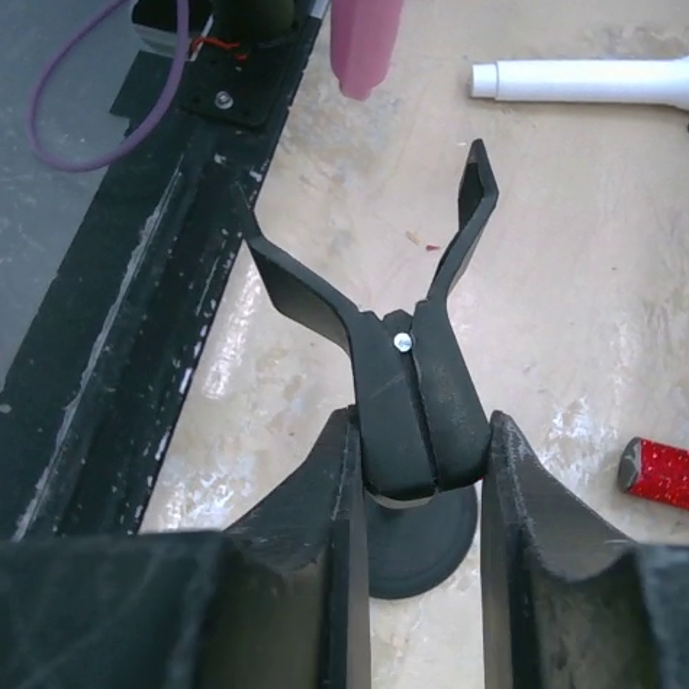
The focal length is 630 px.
L/R offset from the jaws to the glittery red microphone @ [675, 477] - right: 15.6 cm
the glittery red microphone @ [675, 477] ahead of fingertips along the gripper's pointing direction - 13.5 cm
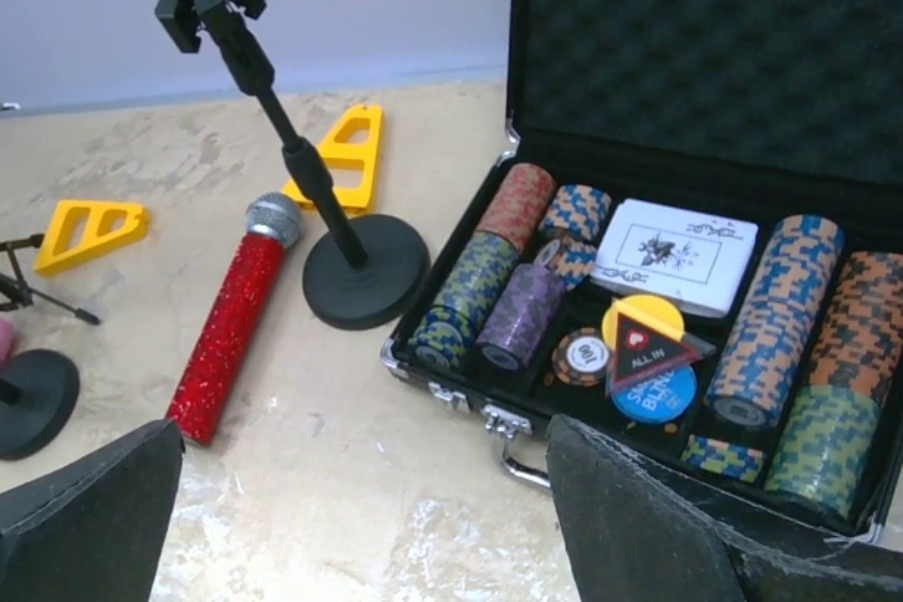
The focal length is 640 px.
L/R offset from the jaws to the tripod stand @ [369, 261] - right: 0.6 cm
the round-base stand @ [360, 298] ahead of fingertips along the gripper's pointing direction - 30.4 cm
